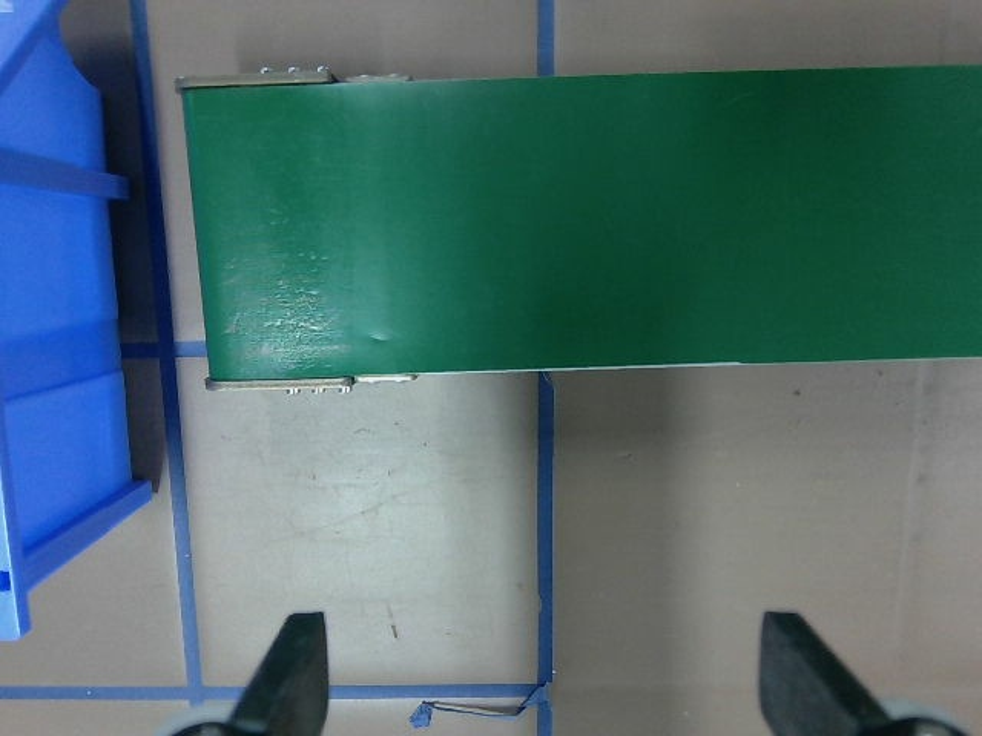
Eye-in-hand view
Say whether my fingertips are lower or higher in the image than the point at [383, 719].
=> Higher
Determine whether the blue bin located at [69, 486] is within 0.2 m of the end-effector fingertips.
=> No
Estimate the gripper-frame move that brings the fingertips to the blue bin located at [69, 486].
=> Left by 0.247 m, then down by 0.032 m, then forward by 0.225 m
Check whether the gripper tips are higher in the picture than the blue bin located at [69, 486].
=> No
